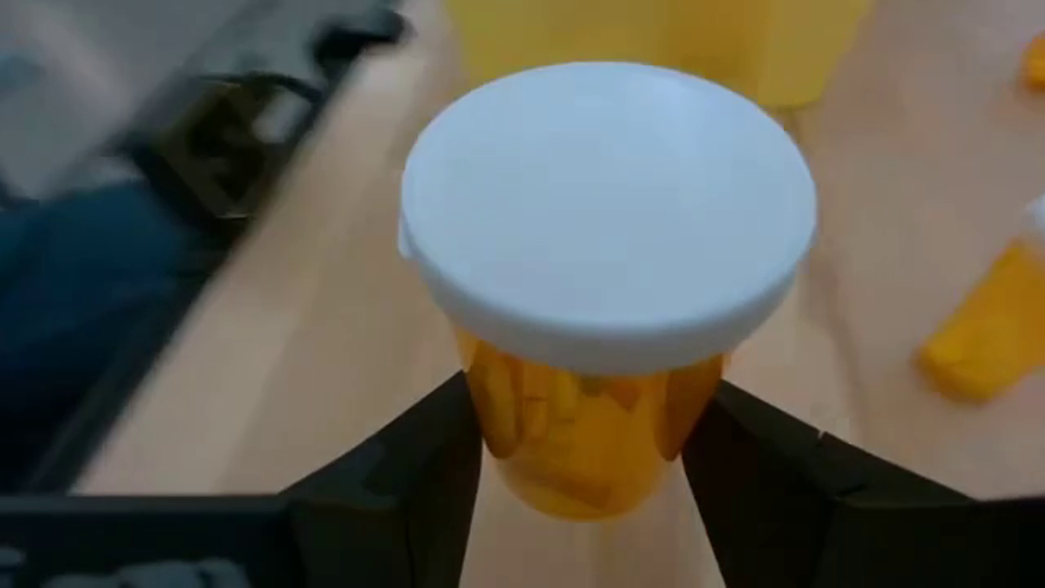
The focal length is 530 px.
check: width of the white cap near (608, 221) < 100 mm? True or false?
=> true
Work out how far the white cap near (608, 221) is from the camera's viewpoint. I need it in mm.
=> 54
